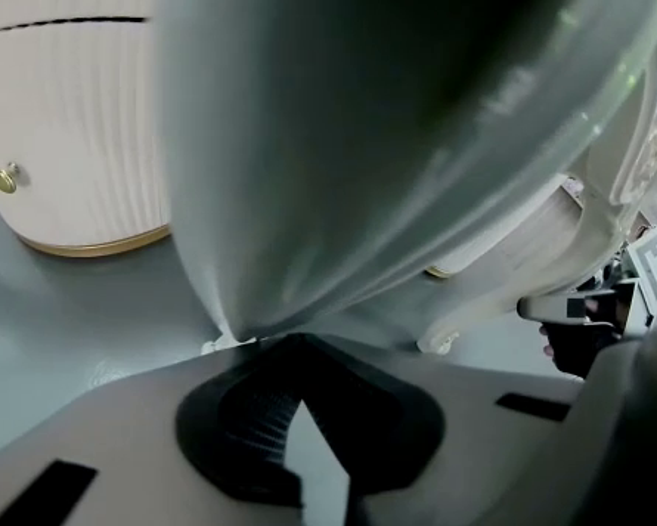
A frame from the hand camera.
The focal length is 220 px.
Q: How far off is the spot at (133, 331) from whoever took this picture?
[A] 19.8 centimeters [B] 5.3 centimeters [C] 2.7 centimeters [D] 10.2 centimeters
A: [A]
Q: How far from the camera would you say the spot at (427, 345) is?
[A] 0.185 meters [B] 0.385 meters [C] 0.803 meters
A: [B]
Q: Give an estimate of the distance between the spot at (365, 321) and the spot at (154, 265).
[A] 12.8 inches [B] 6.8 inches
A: [A]
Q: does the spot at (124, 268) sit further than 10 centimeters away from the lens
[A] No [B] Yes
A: [B]
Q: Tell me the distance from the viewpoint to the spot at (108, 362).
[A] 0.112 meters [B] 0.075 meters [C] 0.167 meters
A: [C]
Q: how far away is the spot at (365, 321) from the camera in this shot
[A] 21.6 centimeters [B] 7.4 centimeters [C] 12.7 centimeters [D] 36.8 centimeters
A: [D]
